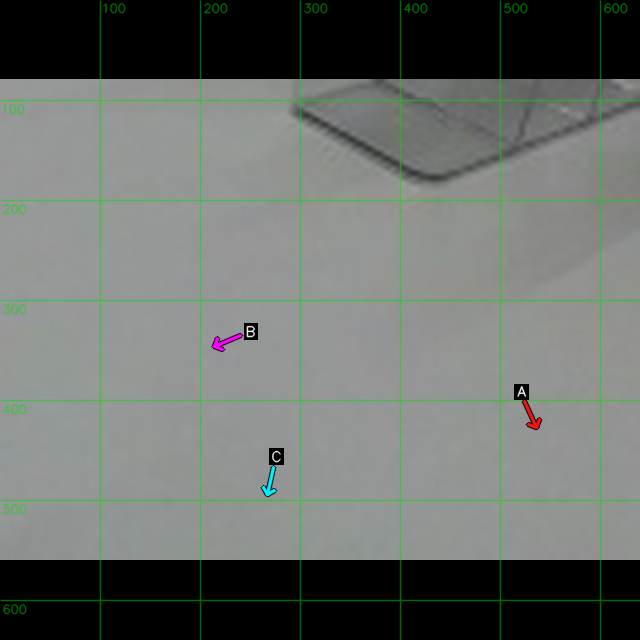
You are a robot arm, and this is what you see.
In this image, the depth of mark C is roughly 0.196 m.
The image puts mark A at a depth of 0.224 m.
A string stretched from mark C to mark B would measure 0.047 m.
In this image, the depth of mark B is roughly 0.231 m.
